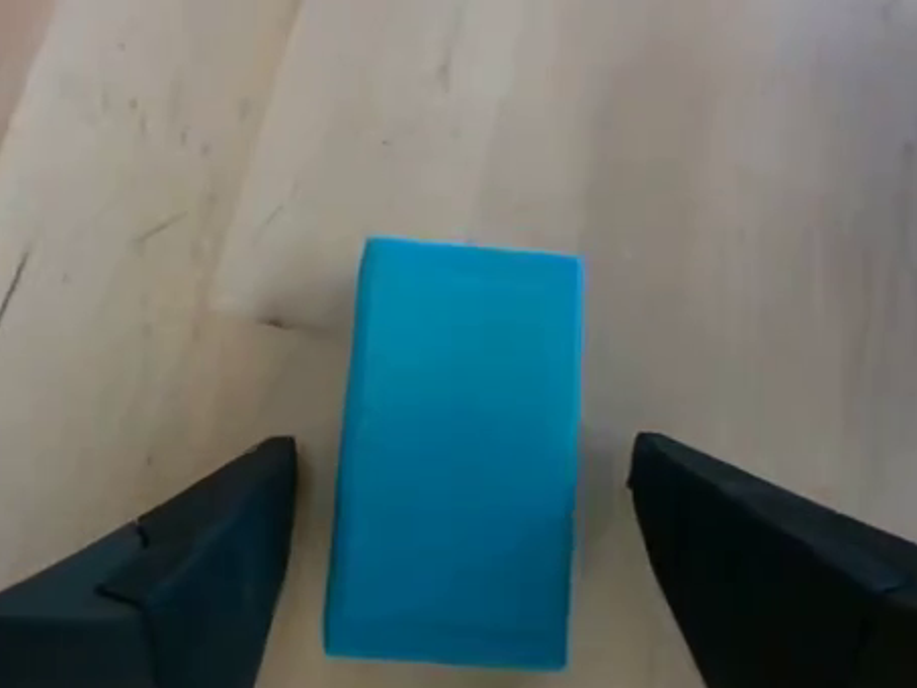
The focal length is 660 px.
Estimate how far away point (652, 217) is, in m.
0.12
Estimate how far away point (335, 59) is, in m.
0.12
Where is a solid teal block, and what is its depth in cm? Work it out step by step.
Position in the image: (456, 450)
Edge pixels: (444, 663), (474, 247)
Apparent size = √((474 - 444)² + (663 - 247)²) = 417 px
Actual size ≈ 5.9 cm
Distance = focal length × actual size / apparent size = 660 × 5.9 / 417 = 9.3 cm
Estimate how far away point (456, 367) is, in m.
0.10
